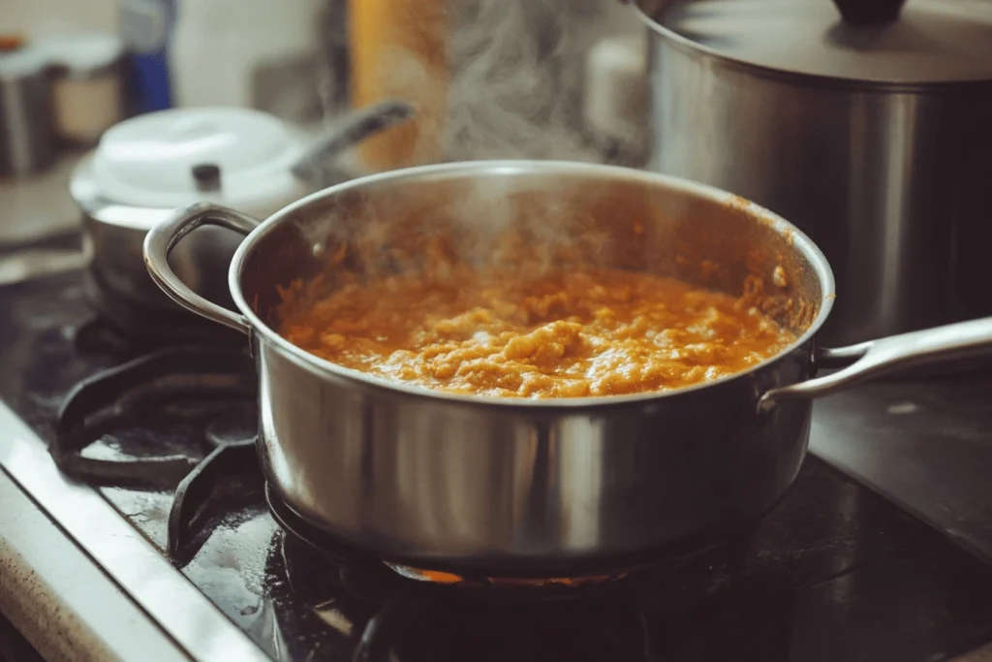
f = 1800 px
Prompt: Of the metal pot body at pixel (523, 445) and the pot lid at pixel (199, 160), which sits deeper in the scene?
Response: The pot lid.

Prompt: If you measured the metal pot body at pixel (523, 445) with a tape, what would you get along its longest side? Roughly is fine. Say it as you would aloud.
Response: Three hundred eleven millimetres.

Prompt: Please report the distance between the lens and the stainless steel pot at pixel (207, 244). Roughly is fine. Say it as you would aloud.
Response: One thousand sixty-two millimetres.

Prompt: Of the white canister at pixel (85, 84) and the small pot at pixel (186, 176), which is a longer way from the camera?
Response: The white canister.

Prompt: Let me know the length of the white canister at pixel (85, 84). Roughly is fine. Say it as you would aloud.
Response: Ninety-four millimetres.

